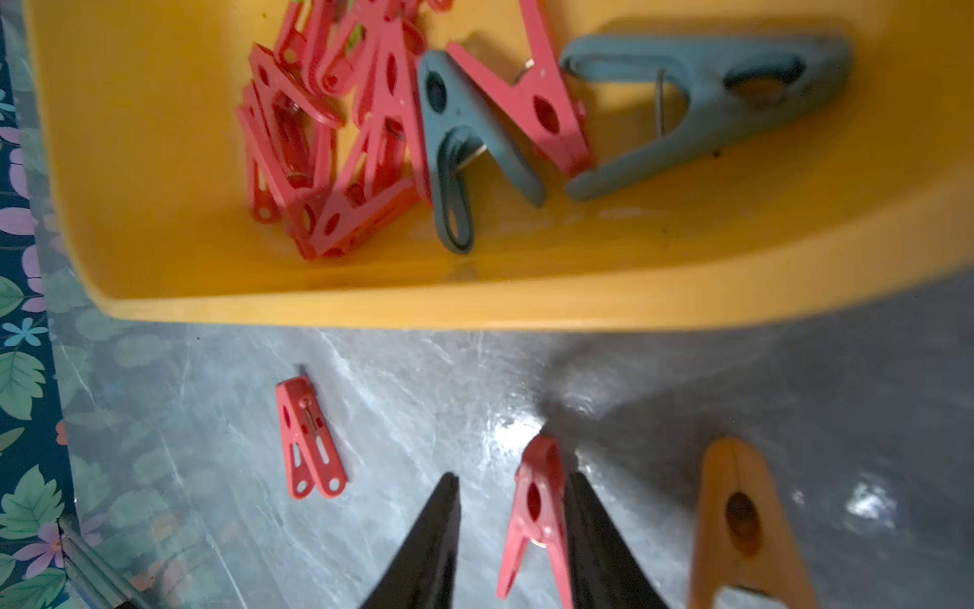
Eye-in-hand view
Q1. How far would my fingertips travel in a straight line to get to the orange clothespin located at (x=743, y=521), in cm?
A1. 5.9 centimeters

